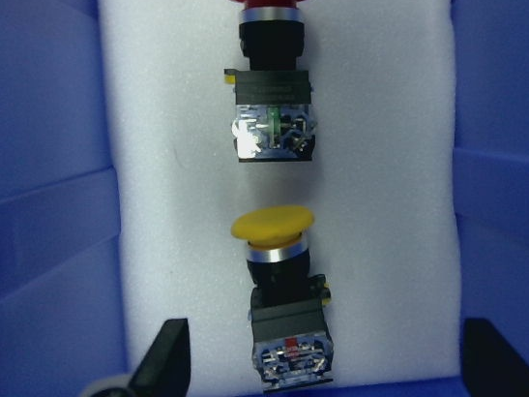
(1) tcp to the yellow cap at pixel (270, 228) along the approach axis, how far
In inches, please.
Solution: approx. 1.6 inches
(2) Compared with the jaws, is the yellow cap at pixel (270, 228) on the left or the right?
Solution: left
